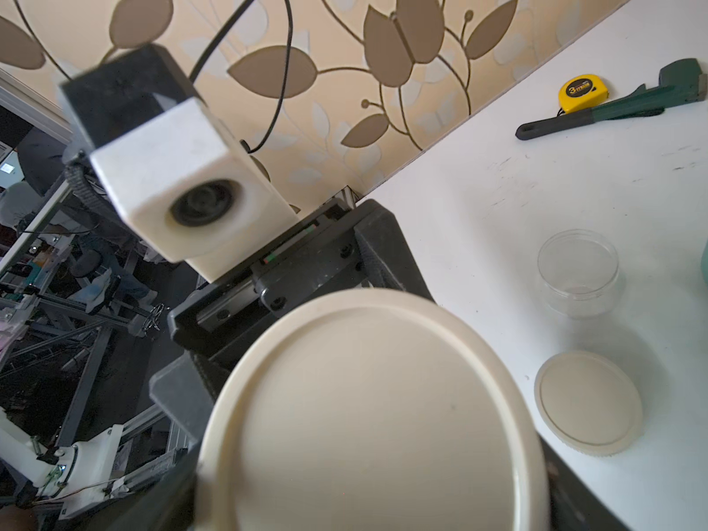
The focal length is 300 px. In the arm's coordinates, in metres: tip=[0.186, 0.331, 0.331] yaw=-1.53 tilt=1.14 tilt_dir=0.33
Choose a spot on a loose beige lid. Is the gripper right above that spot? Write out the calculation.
Loose beige lid: at (587, 402)
Going straight down, the gripper lands at: (527, 464)
Offset right in the image ≈ 0.071 m
Offset up in the image ≈ 0.041 m
Image right, in the arm's axes = (cos(yaw), sin(yaw)) = (cos(-1.53), sin(-1.53)) = (0.041, -0.999)
Image up, in the arm's axes = (-sin(yaw), cos(yaw)) = (0.999, 0.041)
Move = offset right × image right + offset up × image up = 0.071 × (0.041, -0.999) + 0.041 × (0.999, 0.041) = (0.044, -0.069) m
Target = tip + move = (0.186, 0.331) + (0.044, -0.069) = (0.230, 0.262) m
Distance to move = √(0.044² + (-0.069)²) = 0.082 m
Lined up (within 0.02 m)? 0.082 ≥ 0.02, so no
